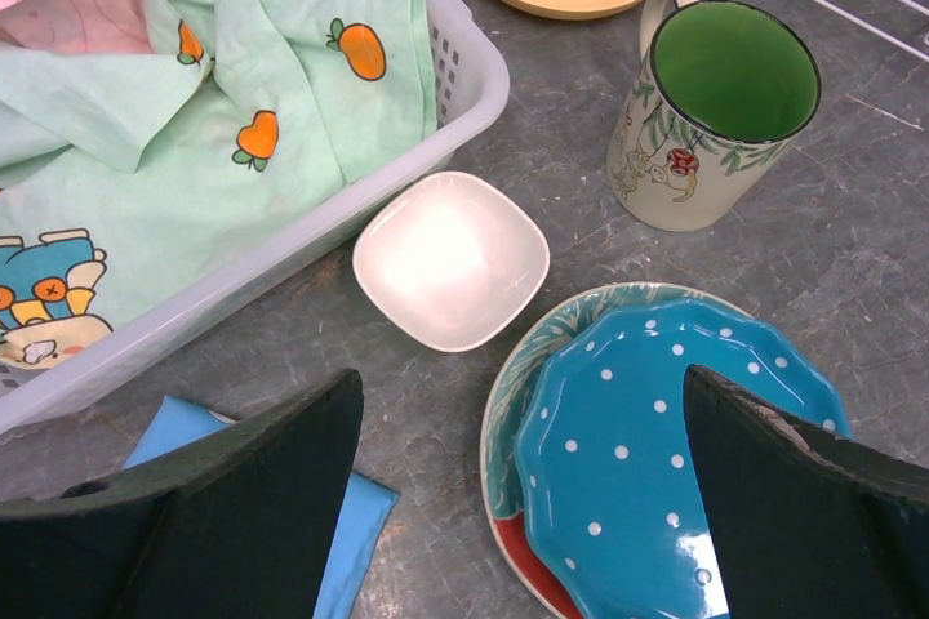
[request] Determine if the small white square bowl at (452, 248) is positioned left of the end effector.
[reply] yes
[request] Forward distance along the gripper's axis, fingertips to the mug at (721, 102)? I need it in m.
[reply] Approx. 0.272 m.
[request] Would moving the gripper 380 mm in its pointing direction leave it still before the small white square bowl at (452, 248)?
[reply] no
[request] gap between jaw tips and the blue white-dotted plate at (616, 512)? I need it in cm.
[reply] The blue white-dotted plate at (616, 512) is 19.5 cm away.
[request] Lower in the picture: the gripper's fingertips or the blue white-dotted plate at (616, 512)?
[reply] The blue white-dotted plate at (616, 512) is lower in the picture.
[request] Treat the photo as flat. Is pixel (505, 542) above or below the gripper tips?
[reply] In the photo, pixel (505, 542) is below the gripper tips.
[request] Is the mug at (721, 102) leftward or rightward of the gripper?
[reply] Pretty sure it's right.
